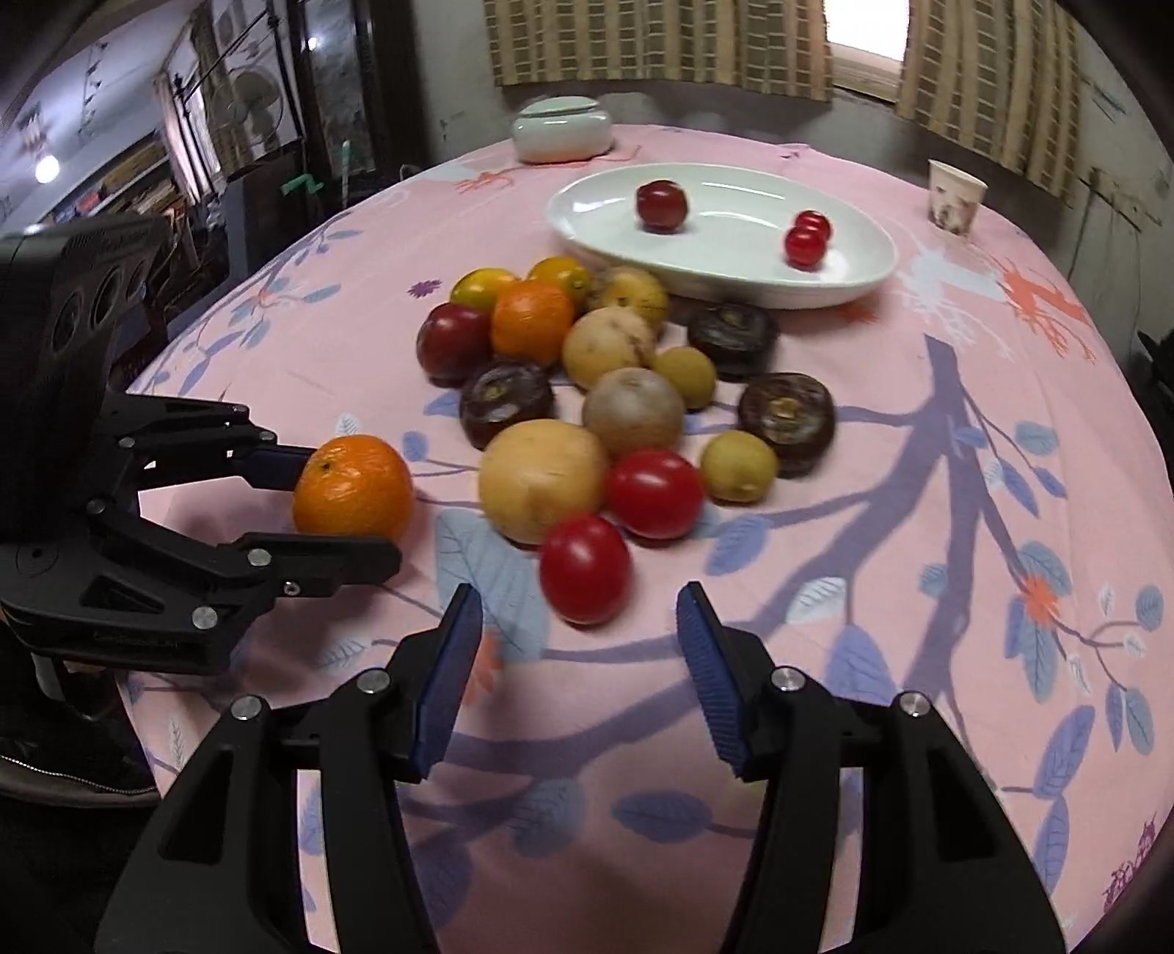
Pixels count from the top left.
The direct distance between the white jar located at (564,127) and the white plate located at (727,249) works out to 355 millimetres.
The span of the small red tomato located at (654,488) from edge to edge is 32 millimetres.
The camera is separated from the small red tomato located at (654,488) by 139 millimetres.
